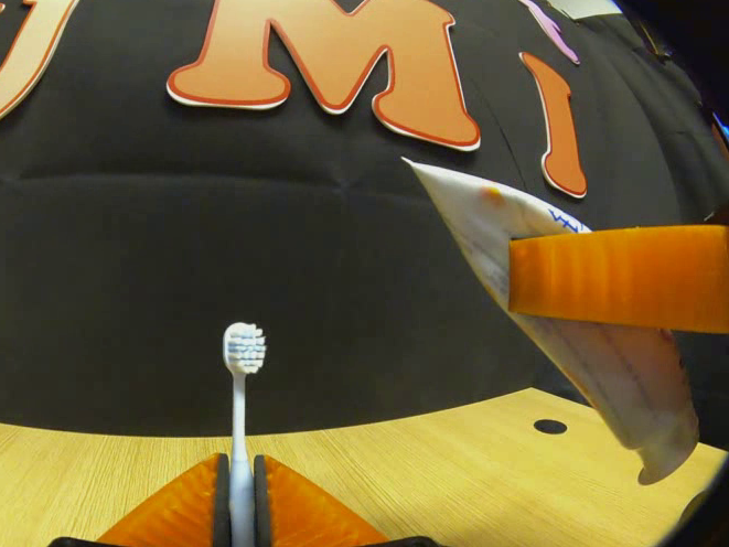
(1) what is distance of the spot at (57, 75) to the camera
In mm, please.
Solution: 91 millimeters
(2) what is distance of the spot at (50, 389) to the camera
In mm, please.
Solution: 107 millimeters
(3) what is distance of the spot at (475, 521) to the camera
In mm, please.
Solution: 106 millimeters
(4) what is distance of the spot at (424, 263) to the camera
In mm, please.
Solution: 191 millimeters
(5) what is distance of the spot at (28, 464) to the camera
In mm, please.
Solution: 76 millimeters
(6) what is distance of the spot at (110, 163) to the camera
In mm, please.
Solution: 112 millimeters
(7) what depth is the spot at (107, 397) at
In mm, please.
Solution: 122 millimeters
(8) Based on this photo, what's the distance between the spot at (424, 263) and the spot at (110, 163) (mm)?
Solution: 162 millimeters
